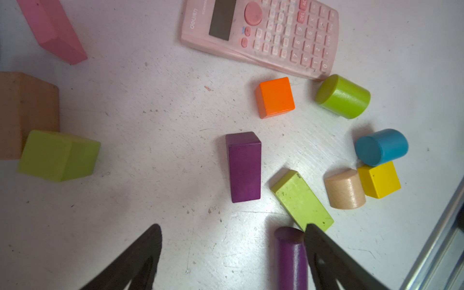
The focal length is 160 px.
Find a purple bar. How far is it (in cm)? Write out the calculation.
Location: (243, 167)
Endpoints: (242, 132), (249, 200)
Size in pixels = sqrt((249 - 242)^2 + (200 - 132)^2) = 68 px
Real size: about 6.2 cm
Distance = focal length * real size / size in pixels = 160 * 6.2 / 68 = 14.6 cm
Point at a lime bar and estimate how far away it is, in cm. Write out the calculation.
Location: (302, 199)
Endpoints: (289, 214), (315, 195)
Size in pixels = sqrt((315 - 289)^2 + (214 - 195)^2) = 32 px
Real size: about 3.0 cm
Distance = focal length * real size / size in pixels = 160 * 3.0 / 32 = 15.0 cm
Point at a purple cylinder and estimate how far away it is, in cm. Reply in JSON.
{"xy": [291, 259], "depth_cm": 13.8}
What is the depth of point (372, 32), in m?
0.183
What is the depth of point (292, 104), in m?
0.148
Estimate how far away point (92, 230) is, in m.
0.143
